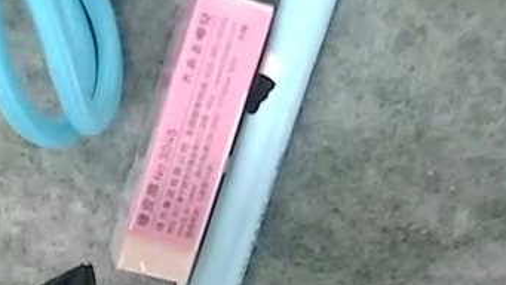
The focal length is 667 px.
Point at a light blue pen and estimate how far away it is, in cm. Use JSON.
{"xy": [281, 80], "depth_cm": 13.8}
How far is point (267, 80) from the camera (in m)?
0.14
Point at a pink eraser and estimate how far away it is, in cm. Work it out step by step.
Location: (195, 132)
Endpoints: (156, 123), (231, 150)
Span in pixels = √((231 - 156)² + (150 - 123)²) = 80 px
Real span ≈ 1.6 cm
Depth = focal length · real span / span in pixels = 667 · 1.6 / 80 = 13.3 cm
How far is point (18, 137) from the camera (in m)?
0.15
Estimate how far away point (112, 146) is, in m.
0.15
